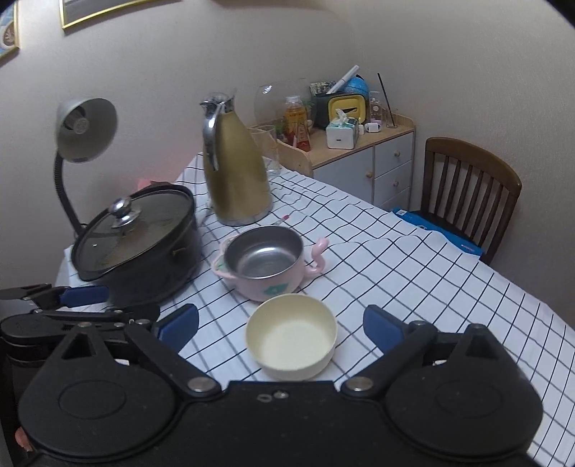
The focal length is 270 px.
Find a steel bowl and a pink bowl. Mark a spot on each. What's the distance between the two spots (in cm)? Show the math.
Steel bowl: at (264, 252), depth ≈ 45.5 cm
Pink bowl: at (259, 287), depth ≈ 37.1 cm
Offset in the image plane ≈ 4.7 cm
Depth offset = 45.5 - 37.1 = 8.4 cm
Straight-line distance = √(offset in the image plane² + depth offset²) = √(4.7² + 8.4²) = 9.6 cm
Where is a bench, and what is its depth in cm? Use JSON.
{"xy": [438, 222], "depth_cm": 98.6}
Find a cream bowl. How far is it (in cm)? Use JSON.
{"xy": [291, 335], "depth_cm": 35.8}
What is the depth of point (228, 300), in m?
0.427
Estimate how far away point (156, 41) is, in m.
0.573
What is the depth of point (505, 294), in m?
0.330
